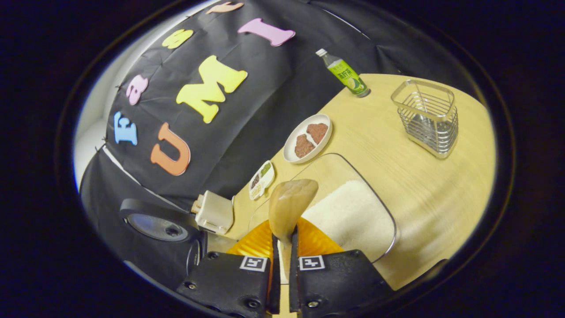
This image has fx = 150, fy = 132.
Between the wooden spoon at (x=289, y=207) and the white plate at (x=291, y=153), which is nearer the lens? wooden spoon
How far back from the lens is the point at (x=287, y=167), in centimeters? 49.1
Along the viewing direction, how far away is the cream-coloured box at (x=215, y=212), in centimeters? 49.8
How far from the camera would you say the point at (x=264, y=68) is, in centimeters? 52.6
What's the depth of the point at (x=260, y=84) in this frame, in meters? 0.568
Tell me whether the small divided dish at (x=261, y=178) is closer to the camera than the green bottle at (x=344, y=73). Nope.
